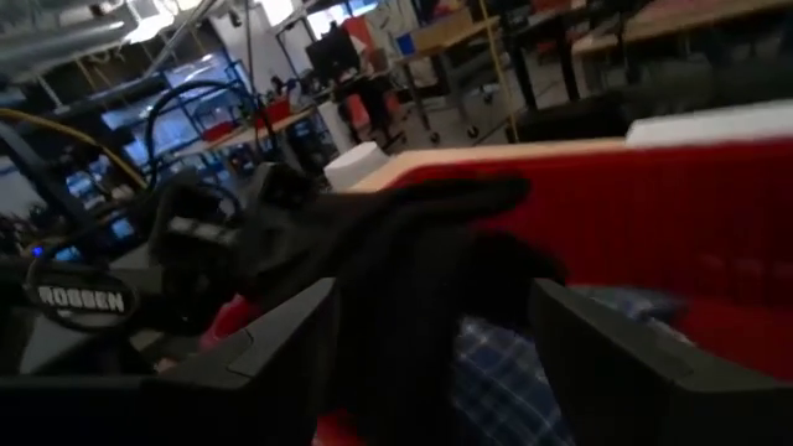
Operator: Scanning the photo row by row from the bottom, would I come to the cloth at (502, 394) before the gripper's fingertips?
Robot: yes
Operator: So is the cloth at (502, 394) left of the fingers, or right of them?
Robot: right
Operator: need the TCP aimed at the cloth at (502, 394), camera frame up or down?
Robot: down
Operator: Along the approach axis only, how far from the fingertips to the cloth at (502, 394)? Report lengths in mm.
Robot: 146 mm
